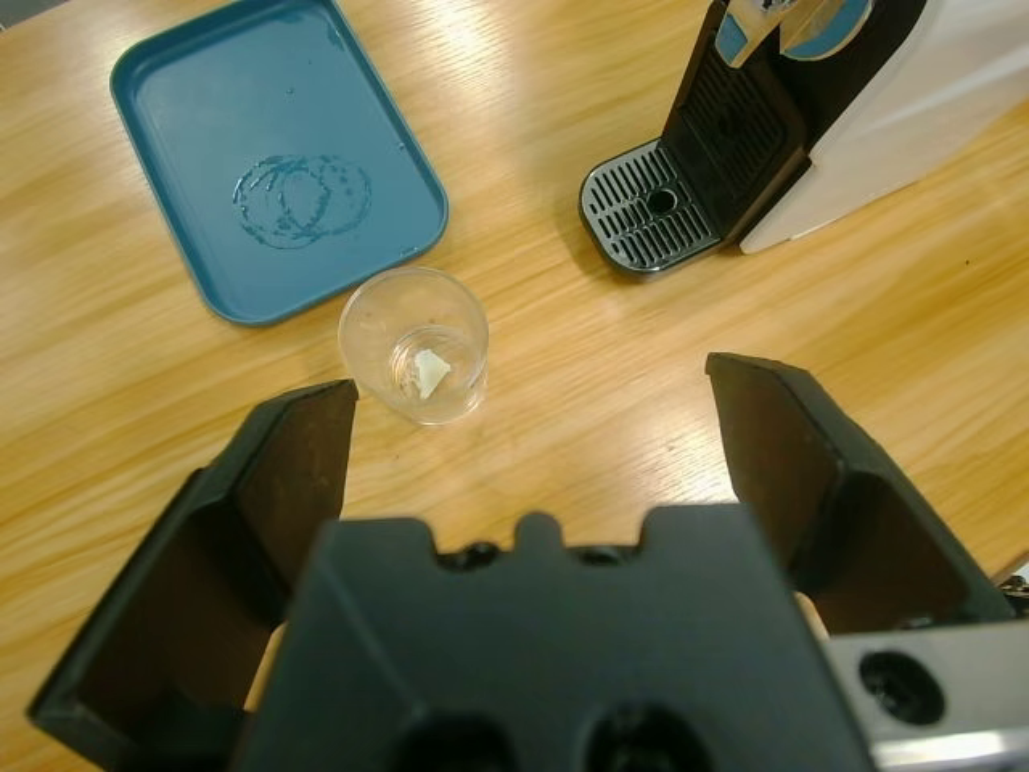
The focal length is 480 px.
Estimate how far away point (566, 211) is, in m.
0.339
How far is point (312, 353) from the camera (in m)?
0.311
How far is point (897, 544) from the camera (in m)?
0.069
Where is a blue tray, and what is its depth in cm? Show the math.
Position in the image: (275, 155)
Opposite edges: (160, 204), (389, 96)
Size in the image = sqrt((389 - 160)^2 + (204 - 96)^2) = 253 px
Physical size: about 17.2 cm
Distance from the camera = focal length * physical size / size in the image = 480 * 17.2 / 253 = 32.6 cm
